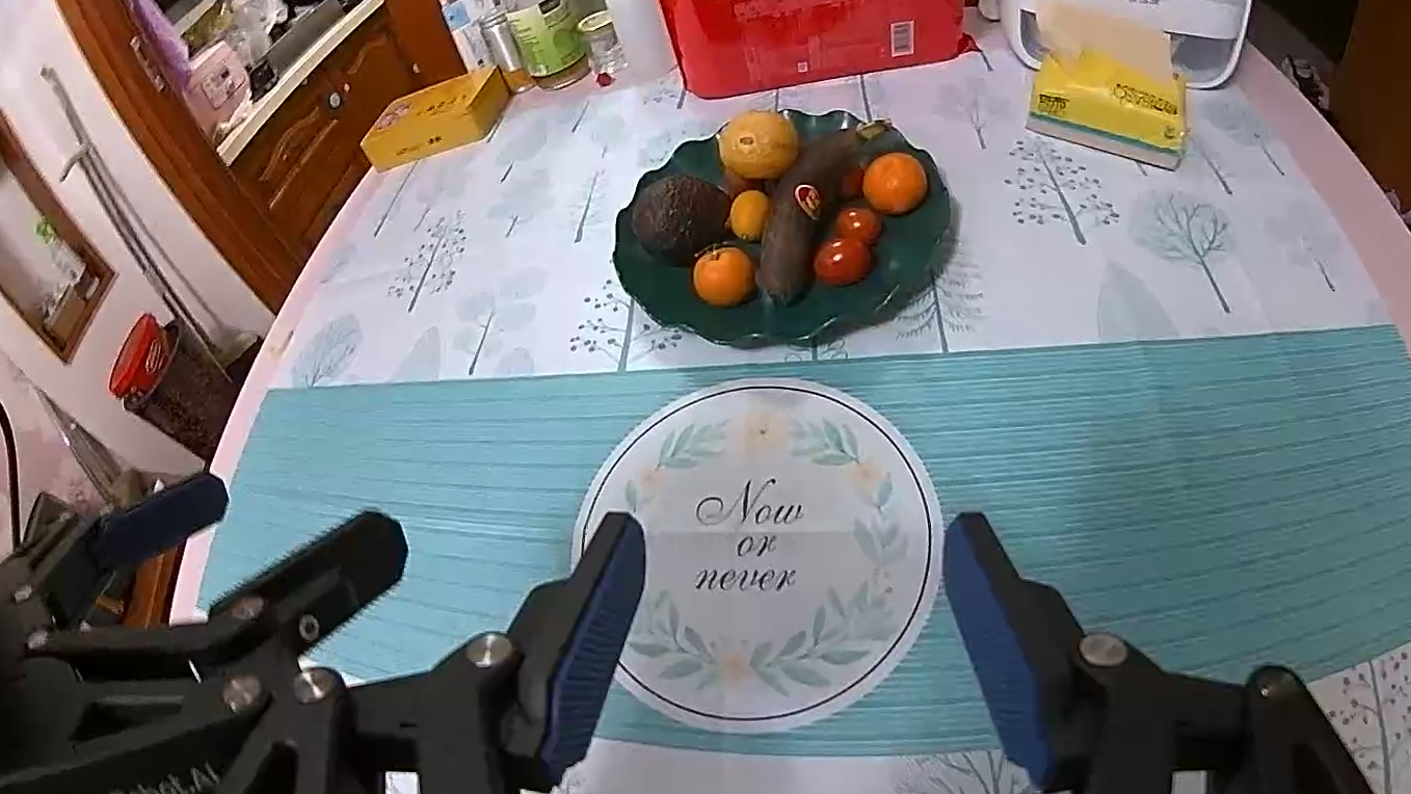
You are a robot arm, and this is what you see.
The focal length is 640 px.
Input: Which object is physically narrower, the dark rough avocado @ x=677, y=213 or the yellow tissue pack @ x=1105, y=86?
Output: the dark rough avocado
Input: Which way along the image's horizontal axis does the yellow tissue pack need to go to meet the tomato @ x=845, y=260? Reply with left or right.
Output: left
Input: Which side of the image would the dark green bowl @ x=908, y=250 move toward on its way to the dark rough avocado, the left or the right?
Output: left
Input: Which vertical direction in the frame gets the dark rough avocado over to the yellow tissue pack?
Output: up
